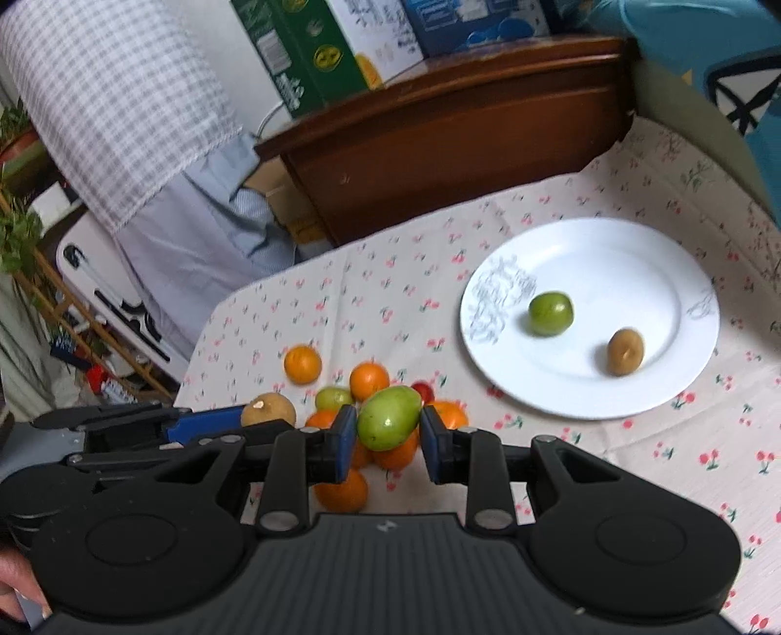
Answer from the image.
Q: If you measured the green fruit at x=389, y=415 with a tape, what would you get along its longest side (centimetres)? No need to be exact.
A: 3 cm.
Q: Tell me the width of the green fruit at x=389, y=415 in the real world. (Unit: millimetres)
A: 22 mm.
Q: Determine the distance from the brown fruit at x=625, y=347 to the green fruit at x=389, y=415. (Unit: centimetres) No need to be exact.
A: 15 cm.
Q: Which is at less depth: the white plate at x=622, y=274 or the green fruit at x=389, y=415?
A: The green fruit.
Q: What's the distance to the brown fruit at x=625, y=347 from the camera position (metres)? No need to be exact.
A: 0.19 m.
